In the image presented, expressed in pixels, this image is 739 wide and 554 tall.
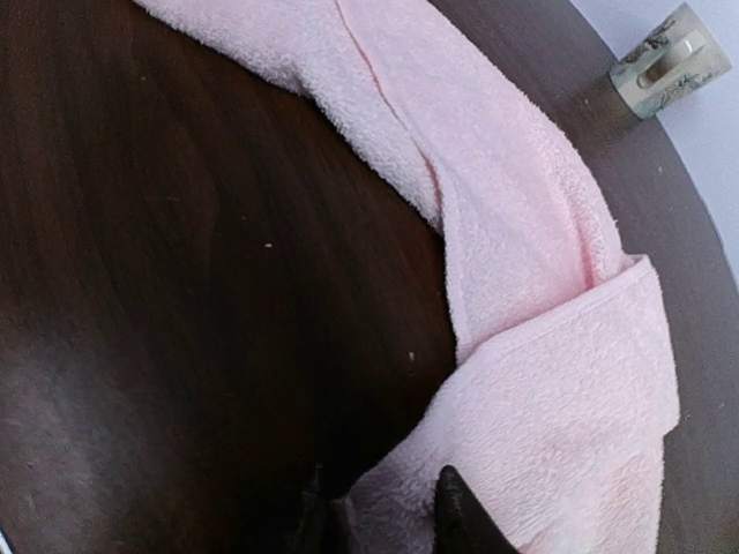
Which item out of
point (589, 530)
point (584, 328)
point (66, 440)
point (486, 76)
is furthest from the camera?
point (486, 76)

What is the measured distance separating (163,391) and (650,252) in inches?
12.11

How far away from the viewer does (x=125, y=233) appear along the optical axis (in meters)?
0.09

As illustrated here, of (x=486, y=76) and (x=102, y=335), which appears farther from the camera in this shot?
(x=486, y=76)

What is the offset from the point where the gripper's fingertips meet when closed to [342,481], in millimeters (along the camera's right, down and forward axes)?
(-11, 3, 6)

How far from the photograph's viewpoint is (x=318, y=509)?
0.07 metres

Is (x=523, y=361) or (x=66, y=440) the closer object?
(x=66, y=440)

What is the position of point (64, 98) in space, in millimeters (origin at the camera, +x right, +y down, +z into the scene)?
(-103, -58, 92)

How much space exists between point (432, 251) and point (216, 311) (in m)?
0.08

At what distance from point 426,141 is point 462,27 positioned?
0.15 metres

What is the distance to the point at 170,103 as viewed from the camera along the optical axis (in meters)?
0.11

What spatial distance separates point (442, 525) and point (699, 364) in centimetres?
31.0

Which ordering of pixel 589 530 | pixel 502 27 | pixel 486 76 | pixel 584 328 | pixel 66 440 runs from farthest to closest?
pixel 502 27 > pixel 486 76 > pixel 584 328 > pixel 589 530 > pixel 66 440

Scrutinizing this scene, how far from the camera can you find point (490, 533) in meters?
0.06

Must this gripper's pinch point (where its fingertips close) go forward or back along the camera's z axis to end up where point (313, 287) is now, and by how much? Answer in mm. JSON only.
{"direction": "forward", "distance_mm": 22}

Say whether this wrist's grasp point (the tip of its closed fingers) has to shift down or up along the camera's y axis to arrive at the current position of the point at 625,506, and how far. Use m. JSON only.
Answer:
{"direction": "down", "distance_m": 0.030}

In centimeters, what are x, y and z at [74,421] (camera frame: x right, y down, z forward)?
(-7.4, 3.6, 7.2)

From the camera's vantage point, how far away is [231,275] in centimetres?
10.4

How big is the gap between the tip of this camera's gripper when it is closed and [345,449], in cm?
1.5

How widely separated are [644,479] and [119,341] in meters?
0.18

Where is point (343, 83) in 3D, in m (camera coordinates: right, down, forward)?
(-0.011, -0.067, 0.126)

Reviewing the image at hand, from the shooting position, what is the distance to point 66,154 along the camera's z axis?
0.09m

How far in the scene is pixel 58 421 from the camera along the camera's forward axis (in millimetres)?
69

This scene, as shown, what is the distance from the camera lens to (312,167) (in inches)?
5.05

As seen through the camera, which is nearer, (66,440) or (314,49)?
(66,440)

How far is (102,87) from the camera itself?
10.0 centimetres

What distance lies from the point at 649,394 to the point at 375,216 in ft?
0.42
